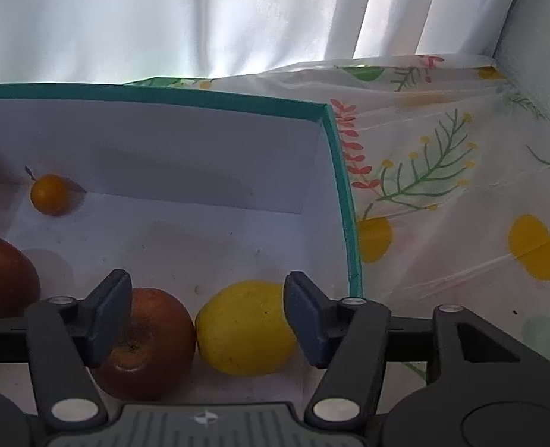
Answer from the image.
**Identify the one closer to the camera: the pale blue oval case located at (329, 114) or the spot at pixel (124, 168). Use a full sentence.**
I don't see any pale blue oval case in this image.

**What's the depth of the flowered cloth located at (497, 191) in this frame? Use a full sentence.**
Relative to the camera, the flowered cloth located at (497, 191) sits at a depth of 39.5 cm.

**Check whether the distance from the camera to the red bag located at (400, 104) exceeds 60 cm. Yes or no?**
I can't find the red bag in this picture.

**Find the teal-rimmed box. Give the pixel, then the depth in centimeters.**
(342, 191), 23.6 cm

